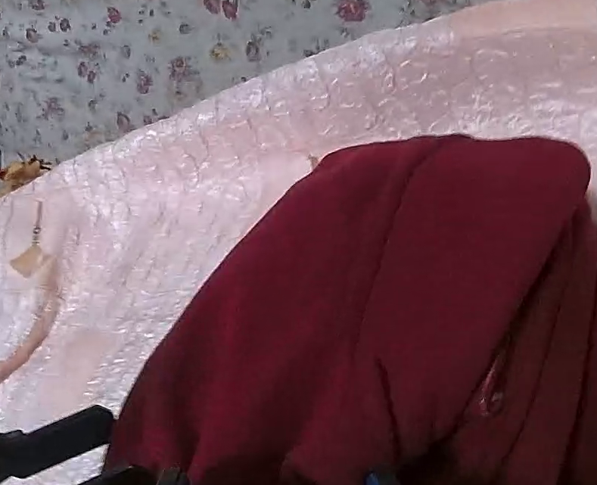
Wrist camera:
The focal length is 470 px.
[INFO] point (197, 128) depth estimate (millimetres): 412
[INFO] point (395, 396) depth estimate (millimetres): 135
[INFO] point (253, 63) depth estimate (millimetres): 394
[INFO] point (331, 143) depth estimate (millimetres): 360
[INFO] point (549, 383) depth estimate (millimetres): 133
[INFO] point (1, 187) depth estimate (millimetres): 674
